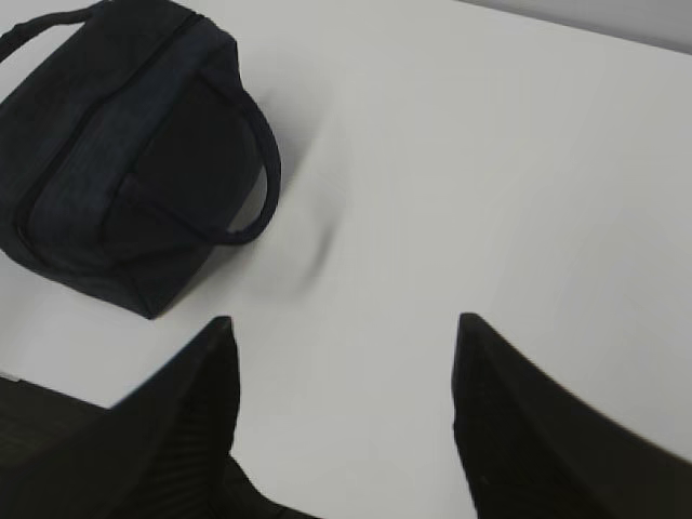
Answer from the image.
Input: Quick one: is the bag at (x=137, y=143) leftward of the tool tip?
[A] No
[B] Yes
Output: B
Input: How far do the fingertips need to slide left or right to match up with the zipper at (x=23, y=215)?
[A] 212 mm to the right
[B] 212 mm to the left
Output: B
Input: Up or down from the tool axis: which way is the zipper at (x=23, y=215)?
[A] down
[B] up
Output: A
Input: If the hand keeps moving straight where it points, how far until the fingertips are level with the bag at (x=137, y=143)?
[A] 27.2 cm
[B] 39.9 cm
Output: A
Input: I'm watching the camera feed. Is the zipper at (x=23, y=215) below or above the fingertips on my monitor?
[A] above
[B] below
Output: A
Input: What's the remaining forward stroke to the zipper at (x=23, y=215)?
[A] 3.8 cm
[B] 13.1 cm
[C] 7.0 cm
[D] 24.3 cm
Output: D
